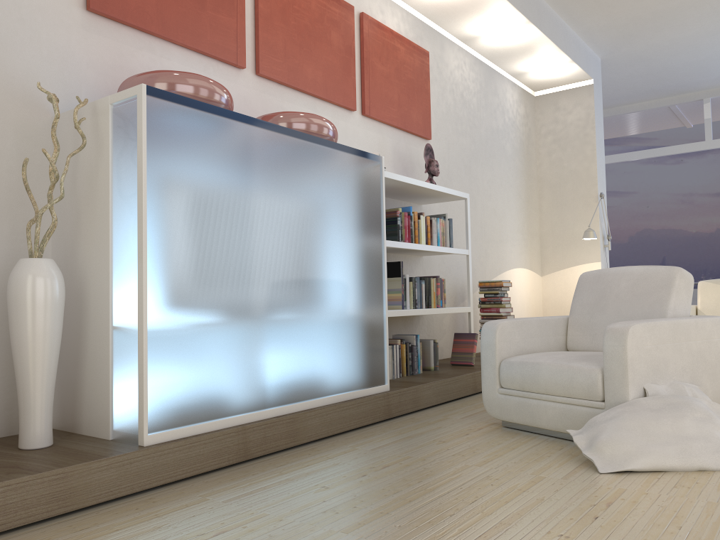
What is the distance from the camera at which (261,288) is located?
291 centimetres

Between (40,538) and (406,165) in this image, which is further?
(406,165)

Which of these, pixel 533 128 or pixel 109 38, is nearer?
pixel 109 38

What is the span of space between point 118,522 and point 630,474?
1.88m

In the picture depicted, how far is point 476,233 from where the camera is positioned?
630cm

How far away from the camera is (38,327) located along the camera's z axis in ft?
7.76

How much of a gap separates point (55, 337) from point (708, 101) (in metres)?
9.35

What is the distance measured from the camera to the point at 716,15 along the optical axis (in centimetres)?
657

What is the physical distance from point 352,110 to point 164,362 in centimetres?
278

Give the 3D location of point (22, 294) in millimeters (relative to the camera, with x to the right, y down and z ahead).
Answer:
(-1260, 91, 2350)

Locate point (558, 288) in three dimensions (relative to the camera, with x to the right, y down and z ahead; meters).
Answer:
(2.38, 0.22, 7.57)

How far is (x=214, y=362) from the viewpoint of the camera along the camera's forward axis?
2670 mm

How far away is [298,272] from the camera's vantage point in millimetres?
3122

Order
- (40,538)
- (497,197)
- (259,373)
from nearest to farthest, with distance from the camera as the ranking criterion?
(40,538), (259,373), (497,197)

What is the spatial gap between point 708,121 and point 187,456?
29.6 feet

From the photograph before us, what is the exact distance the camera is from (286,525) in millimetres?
1971

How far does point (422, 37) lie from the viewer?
5.61 m

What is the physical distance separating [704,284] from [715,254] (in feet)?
27.6

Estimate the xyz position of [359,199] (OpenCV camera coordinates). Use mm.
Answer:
(-4, -400, 3566)

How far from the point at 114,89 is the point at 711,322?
3.20 meters

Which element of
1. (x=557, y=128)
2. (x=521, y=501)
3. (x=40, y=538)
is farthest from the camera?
(x=557, y=128)

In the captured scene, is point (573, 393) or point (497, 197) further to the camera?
point (497, 197)

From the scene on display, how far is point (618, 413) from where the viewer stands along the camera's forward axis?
268 cm
